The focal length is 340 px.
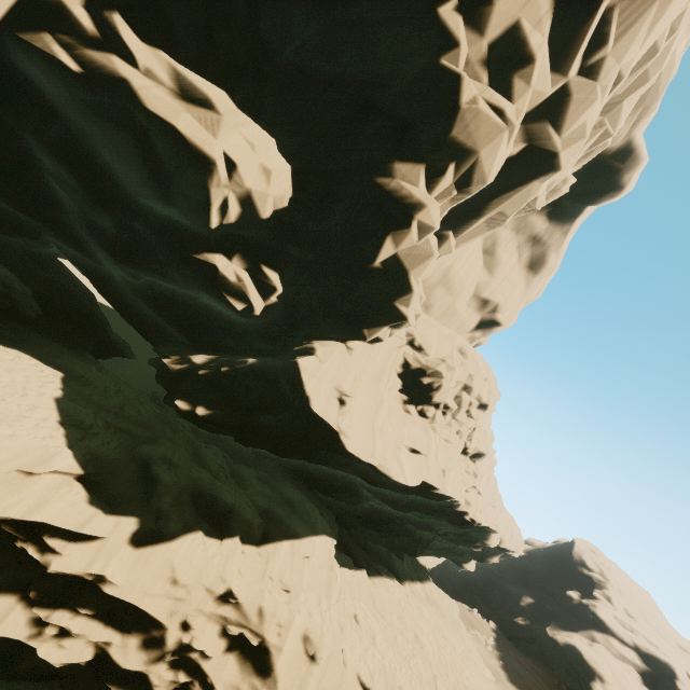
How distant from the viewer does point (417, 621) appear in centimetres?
1844

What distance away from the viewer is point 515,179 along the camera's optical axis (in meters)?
16.0

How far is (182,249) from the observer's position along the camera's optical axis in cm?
1208

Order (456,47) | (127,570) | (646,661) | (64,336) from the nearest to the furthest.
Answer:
1. (127,570)
2. (456,47)
3. (64,336)
4. (646,661)

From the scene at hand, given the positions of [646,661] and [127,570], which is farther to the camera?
[646,661]

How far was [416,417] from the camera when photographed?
16656 mm

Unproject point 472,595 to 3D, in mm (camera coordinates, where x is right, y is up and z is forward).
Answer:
(21733, -42640, 58688)

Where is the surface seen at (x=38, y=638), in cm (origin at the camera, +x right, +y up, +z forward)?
(-790, -756, 888)

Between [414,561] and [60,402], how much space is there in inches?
1368

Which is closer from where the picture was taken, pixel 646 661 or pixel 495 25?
pixel 495 25

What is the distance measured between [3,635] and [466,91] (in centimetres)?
2014

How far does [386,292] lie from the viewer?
15039mm

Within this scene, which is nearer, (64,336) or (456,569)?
(64,336)

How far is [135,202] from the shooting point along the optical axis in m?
11.9

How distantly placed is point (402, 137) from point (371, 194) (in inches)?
82.6

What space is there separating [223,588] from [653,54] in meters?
27.5

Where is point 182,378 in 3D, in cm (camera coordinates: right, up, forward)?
(-643, -135, 1366)

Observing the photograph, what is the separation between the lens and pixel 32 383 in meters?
11.7

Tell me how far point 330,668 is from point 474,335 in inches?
983

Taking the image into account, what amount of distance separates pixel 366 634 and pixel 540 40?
2397cm

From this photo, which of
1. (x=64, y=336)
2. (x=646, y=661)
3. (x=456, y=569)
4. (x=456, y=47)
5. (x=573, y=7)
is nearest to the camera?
(x=456, y=47)

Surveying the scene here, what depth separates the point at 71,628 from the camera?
29.9 feet

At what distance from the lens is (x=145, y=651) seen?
9.79 m
